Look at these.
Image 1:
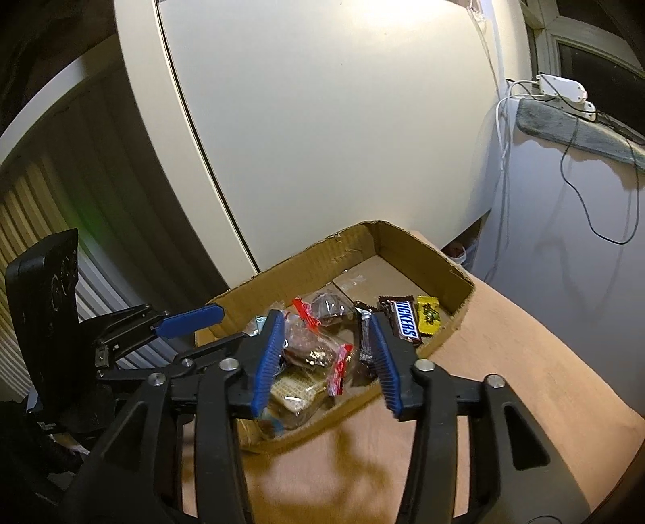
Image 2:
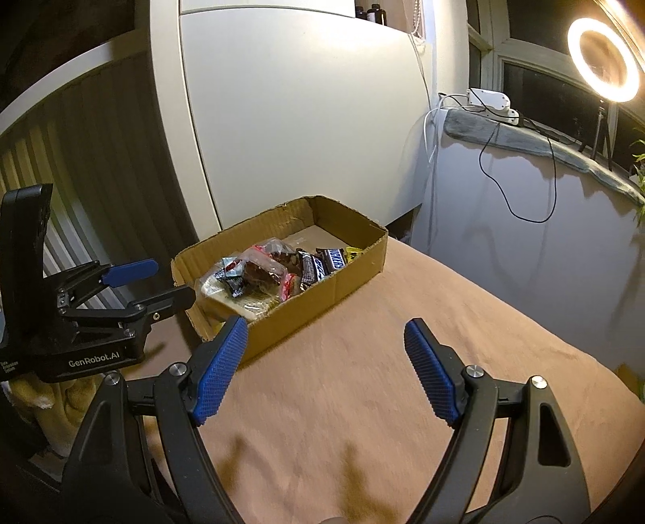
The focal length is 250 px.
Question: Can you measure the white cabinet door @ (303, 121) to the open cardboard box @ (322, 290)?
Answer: ~27.2 cm.

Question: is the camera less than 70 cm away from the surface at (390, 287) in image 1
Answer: Yes.

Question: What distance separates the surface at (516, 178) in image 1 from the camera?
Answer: ~46.6 cm.

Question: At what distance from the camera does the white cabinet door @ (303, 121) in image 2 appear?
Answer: ~35.7 cm.

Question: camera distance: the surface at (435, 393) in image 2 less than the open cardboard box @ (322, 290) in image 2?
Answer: Yes.

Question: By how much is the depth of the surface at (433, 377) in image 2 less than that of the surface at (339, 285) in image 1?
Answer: 23.5 cm.

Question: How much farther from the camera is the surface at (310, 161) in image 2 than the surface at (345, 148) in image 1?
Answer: 13.5 cm.

